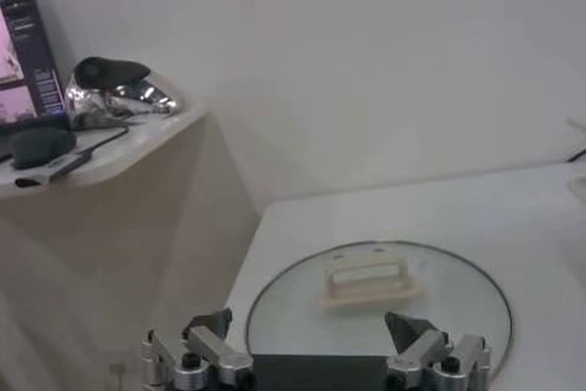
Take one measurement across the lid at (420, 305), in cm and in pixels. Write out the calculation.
Physical size ≈ 28.4 cm
Opposite edges: (262, 292), (511, 313)
Apparent size = √((511 - 262)² + (313 - 292)²) = 250 px
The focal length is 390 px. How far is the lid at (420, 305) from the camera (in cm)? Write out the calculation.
Distance from the camera = focal length × physical size / apparent size = 390 × 28.4 / 250 = 44.3 cm
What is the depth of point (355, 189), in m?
0.742
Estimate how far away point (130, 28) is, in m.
0.659
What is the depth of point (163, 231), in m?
0.844
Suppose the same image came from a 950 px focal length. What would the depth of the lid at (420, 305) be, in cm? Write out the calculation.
Distance from the camera = focal length × physical size / apparent size = 950 × 28.4 / 250 = 107.9 cm
